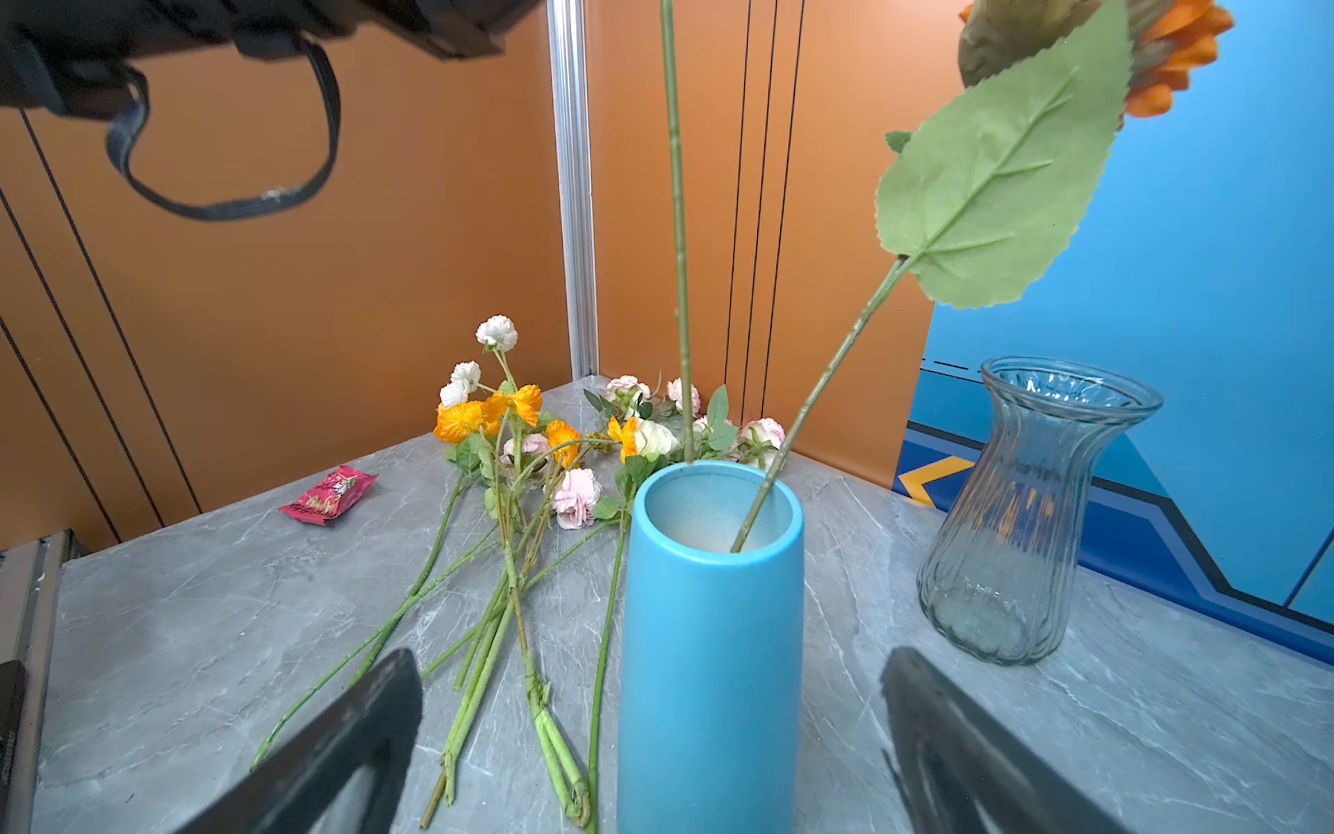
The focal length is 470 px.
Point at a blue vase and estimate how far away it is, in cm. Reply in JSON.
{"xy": [711, 655], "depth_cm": 17.8}
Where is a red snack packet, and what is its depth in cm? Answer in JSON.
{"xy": [344, 484], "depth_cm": 55.3}
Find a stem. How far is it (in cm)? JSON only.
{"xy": [747, 525], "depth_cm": 21.4}
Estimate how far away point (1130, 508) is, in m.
0.464
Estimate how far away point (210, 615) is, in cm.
41.9
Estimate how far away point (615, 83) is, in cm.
75.6
